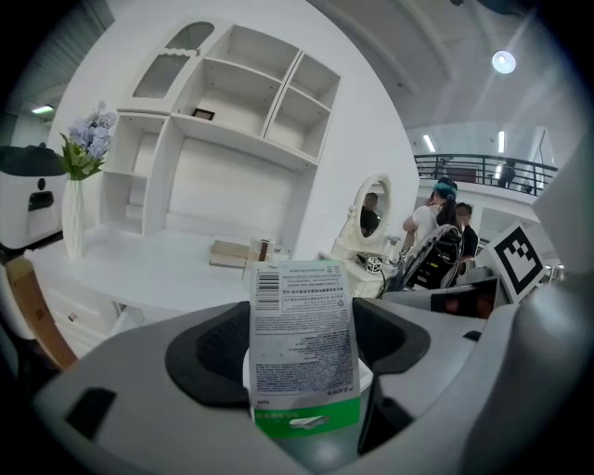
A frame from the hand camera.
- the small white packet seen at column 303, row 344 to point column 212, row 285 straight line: 36.6 centimetres
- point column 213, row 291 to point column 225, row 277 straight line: 8.3 centimetres
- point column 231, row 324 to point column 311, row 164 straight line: 71.8 centimetres
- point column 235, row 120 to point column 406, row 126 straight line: 503.8 centimetres
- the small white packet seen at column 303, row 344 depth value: 7.2 centimetres
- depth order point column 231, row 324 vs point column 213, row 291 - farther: Point column 213, row 291
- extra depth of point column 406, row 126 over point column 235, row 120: 234.9 centimetres
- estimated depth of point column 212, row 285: 33.9 centimetres
